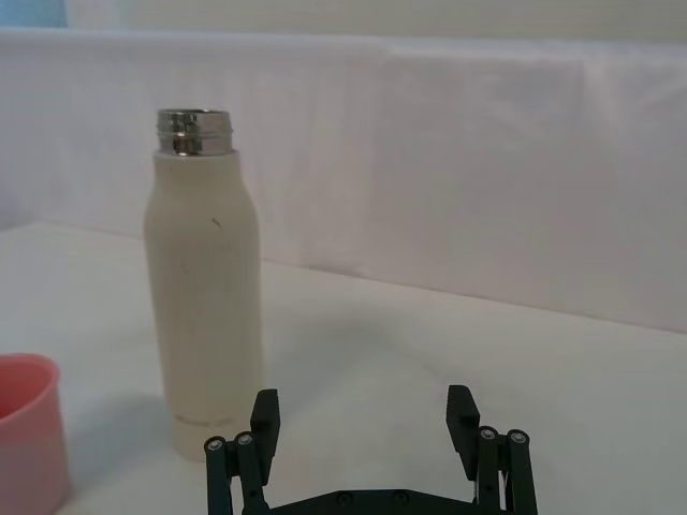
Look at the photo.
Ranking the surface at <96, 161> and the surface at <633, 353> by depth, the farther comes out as the surface at <96, 161>.
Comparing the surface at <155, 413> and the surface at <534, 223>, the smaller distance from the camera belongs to the surface at <155, 413>.
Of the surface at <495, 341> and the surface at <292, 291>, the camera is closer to the surface at <495, 341>.
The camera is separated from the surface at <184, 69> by 541 mm.
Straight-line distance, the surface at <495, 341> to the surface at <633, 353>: 142 mm.
